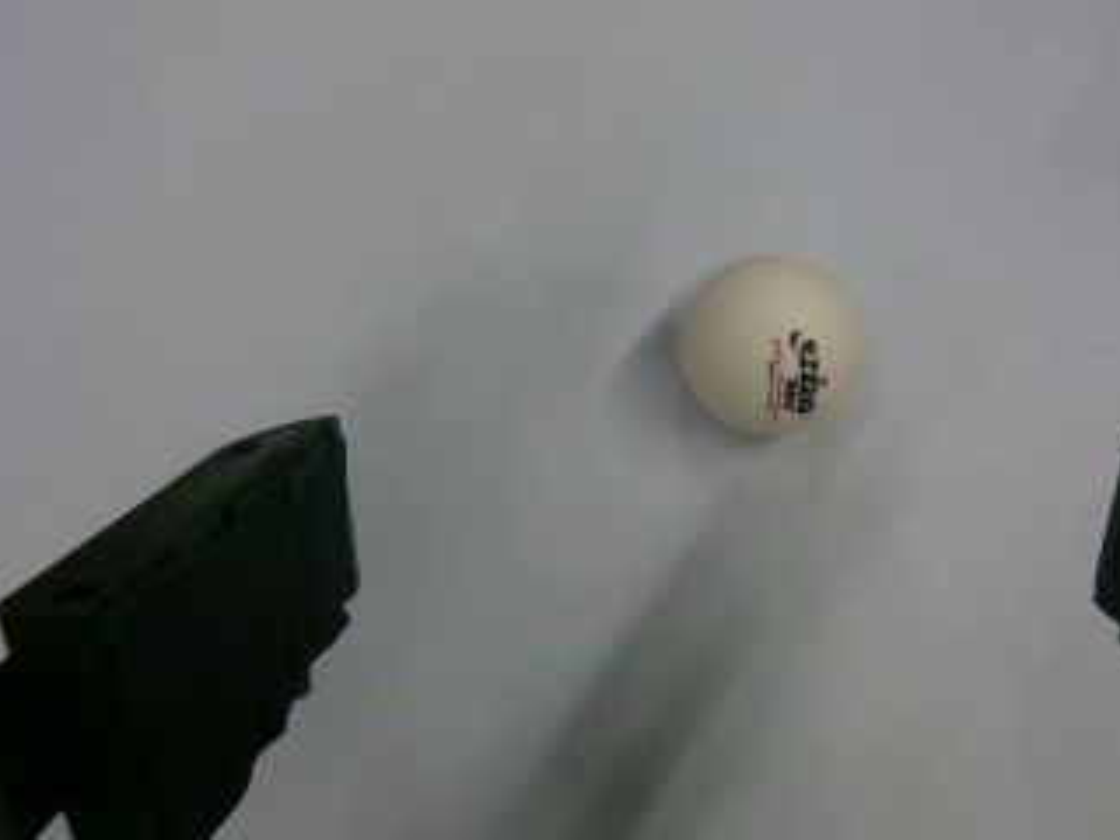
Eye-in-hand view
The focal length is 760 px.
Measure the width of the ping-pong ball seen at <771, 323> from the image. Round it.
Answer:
around 4 cm
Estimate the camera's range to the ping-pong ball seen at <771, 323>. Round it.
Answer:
around 15 cm
